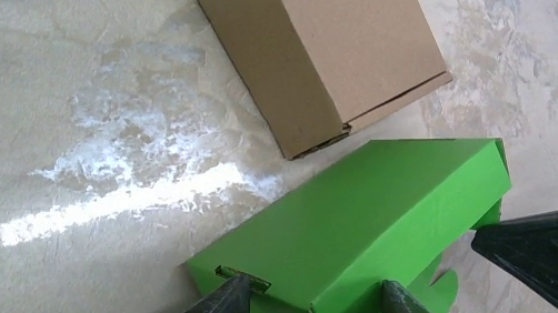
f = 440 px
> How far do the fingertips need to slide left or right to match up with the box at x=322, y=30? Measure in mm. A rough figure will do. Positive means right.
2
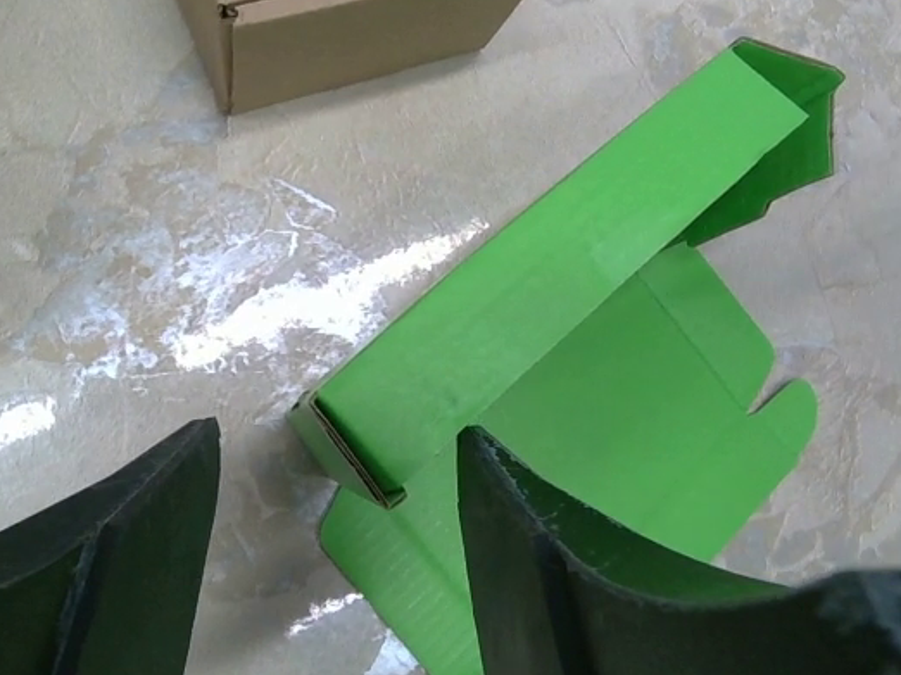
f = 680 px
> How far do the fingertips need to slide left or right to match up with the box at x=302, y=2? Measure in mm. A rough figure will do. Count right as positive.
-8
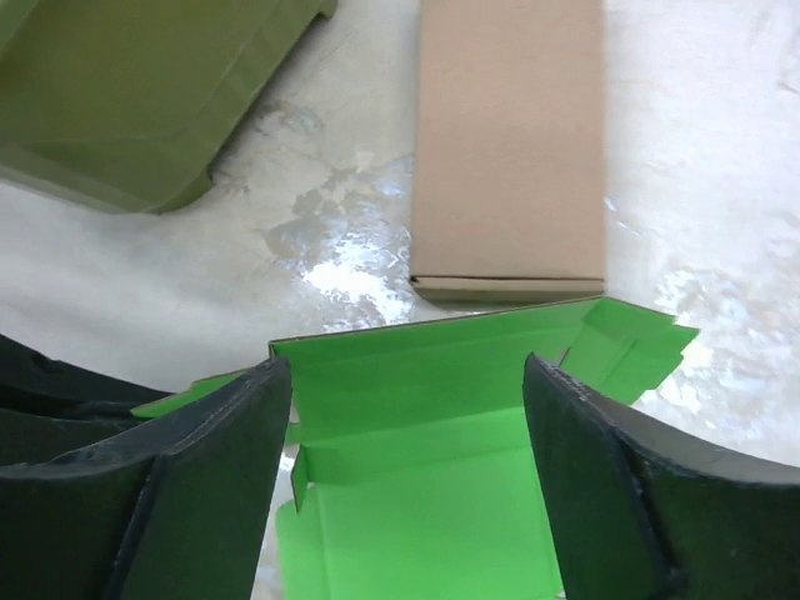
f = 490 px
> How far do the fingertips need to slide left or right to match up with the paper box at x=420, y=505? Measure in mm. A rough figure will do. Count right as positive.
7
